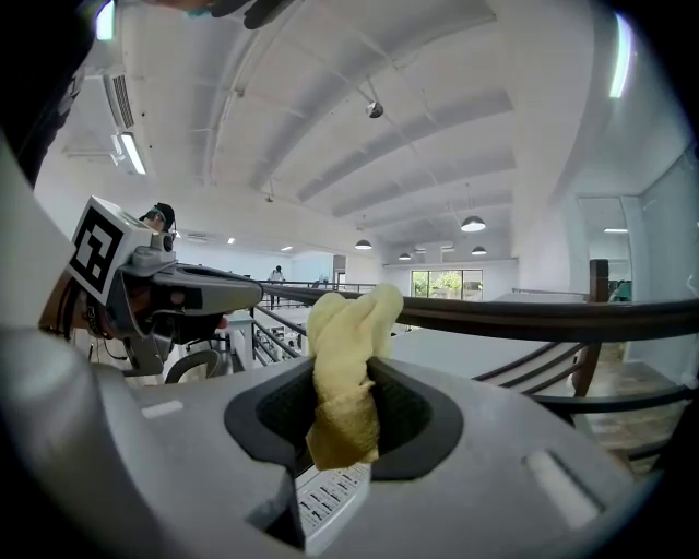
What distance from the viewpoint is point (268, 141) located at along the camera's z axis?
97.09 inches

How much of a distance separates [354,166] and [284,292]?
345.2 cm

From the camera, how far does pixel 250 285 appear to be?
15.0 centimetres

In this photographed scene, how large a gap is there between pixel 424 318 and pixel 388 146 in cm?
358.0

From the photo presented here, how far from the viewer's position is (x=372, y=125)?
2.25 m

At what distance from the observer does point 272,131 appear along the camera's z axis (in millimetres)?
2253

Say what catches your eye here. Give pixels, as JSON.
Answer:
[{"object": "cloth", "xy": [345, 367]}]

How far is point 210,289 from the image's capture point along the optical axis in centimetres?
11.7

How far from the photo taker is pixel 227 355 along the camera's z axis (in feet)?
5.83

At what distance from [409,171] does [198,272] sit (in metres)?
4.41

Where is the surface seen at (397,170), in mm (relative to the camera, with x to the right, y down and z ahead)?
(1199, -2448, 3430)

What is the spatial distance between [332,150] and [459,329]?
376.5 cm

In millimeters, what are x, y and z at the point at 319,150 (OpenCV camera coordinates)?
(-556, -2562, 2899)

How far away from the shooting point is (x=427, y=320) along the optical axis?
15.66 inches

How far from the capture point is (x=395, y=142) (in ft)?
8.56
